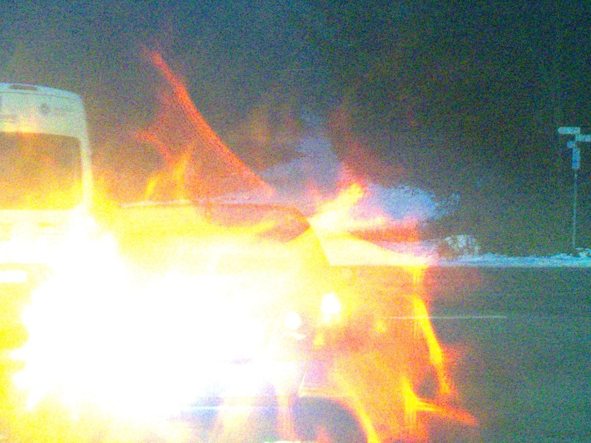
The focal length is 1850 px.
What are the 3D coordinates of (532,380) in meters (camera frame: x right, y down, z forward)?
(1.97, 1.32, 15.34)

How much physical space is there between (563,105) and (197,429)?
42326 mm

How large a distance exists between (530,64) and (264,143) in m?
43.8

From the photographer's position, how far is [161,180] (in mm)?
9447

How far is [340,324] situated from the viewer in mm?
9588

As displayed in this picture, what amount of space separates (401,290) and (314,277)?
18.2 inches

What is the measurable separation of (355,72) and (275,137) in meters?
47.8

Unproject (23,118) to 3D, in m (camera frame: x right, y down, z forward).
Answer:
(-2.86, -1.08, 19.39)

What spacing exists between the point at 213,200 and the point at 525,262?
3062 centimetres

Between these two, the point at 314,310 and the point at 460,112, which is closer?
the point at 314,310

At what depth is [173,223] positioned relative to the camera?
962 cm

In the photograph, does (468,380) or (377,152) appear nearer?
(468,380)

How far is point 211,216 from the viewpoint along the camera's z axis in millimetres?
9593

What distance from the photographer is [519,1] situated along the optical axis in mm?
54219

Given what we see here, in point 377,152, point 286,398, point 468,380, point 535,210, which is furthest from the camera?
point 377,152

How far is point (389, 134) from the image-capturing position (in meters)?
53.9

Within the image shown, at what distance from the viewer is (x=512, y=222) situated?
136 ft

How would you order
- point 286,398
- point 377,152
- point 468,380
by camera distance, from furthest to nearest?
point 377,152
point 468,380
point 286,398

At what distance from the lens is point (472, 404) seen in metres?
14.2

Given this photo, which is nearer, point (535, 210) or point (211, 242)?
point (211, 242)

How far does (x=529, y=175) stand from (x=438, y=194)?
289cm

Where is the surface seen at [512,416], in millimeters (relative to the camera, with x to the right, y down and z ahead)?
(1543, 1380, 13130)

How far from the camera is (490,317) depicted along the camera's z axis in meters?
22.2
